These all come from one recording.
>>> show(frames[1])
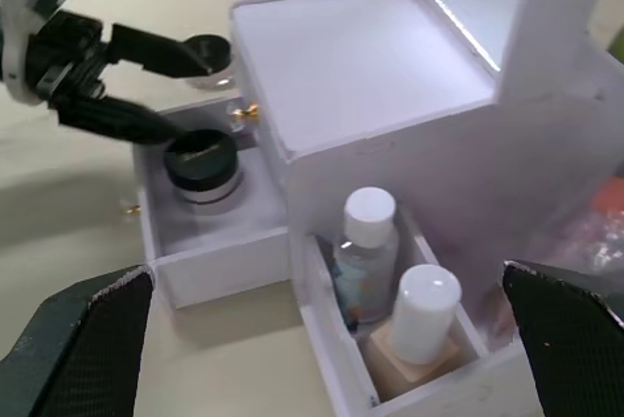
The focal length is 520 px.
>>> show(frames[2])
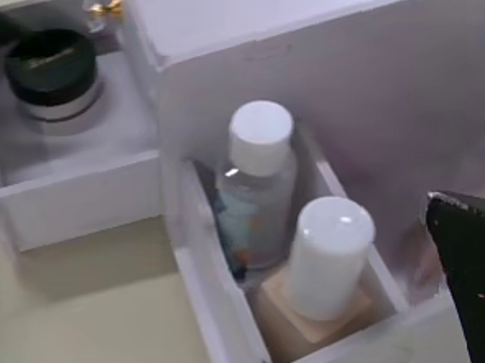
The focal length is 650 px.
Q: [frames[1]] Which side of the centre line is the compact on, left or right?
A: left
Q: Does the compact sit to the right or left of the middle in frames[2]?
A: left
